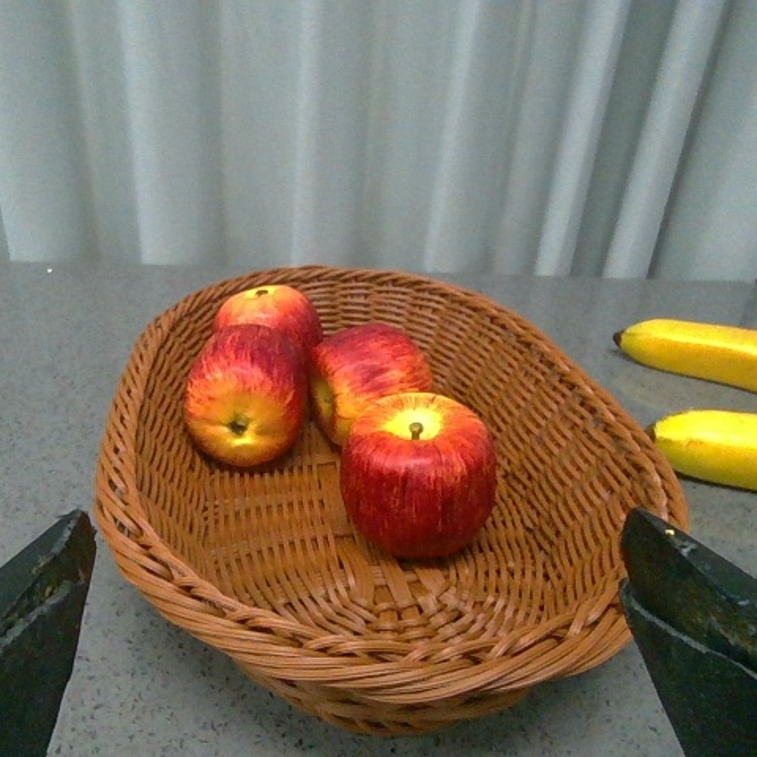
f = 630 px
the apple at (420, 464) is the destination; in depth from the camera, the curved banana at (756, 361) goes closer
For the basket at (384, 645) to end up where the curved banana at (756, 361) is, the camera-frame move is 30.0 cm right, 9.2 cm up and 25.9 cm forward.
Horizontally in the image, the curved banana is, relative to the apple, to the right.
